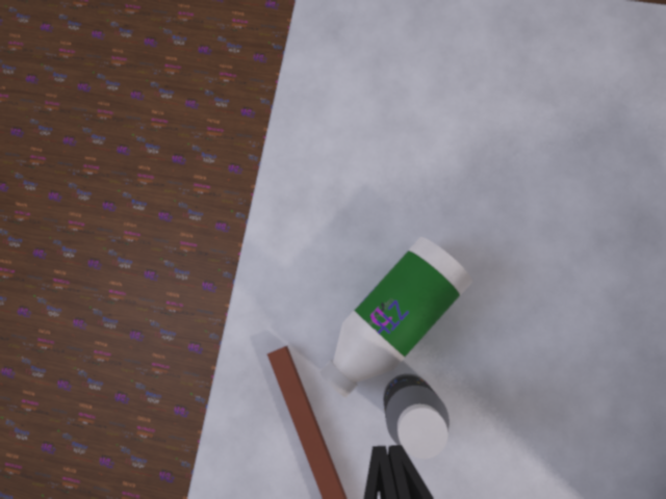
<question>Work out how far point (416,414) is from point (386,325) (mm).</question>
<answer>82</answer>
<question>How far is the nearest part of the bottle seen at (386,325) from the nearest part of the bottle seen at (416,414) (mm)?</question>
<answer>9</answer>
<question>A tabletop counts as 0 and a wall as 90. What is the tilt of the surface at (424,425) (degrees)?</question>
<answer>0</answer>
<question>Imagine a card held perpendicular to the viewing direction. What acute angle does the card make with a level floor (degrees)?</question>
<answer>9</answer>
